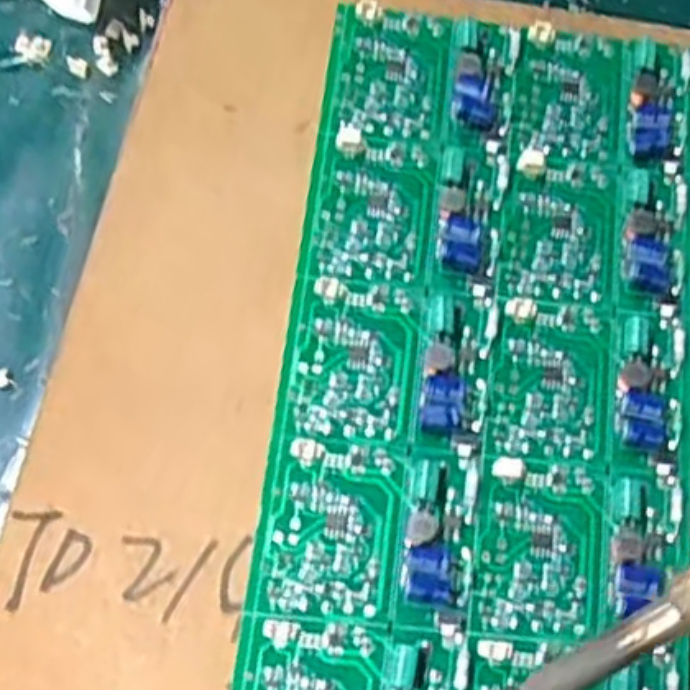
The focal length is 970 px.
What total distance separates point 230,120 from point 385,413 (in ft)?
0.352

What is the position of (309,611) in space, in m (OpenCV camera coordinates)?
(-0.008, 0.063, 0.226)

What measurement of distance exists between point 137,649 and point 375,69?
0.173 metres

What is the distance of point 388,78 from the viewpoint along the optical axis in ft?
0.962

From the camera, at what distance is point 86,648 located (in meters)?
0.236

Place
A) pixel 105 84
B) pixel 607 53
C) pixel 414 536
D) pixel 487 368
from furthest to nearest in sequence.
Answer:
pixel 105 84, pixel 607 53, pixel 487 368, pixel 414 536

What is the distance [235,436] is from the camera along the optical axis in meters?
0.258

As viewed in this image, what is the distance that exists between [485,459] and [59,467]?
10.8cm

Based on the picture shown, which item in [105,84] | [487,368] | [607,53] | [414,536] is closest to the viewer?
[414,536]

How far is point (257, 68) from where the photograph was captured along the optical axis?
0.310 metres

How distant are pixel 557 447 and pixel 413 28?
5.33 inches

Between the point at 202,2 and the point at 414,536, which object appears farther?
the point at 202,2

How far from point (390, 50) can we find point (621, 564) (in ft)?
0.541

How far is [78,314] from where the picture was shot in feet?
0.900

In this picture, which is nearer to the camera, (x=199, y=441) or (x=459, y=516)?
(x=459, y=516)

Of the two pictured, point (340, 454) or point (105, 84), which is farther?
point (105, 84)

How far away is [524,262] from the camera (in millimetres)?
264

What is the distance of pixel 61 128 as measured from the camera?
1.065 feet

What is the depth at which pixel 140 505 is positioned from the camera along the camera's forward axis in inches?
9.89

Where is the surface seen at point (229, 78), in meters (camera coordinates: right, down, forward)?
(-0.032, -0.076, 0.310)

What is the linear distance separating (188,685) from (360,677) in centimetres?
4.3

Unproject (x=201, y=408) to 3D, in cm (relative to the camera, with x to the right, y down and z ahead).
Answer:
(-3.7, 1.8, 26.1)

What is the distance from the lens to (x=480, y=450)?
240mm
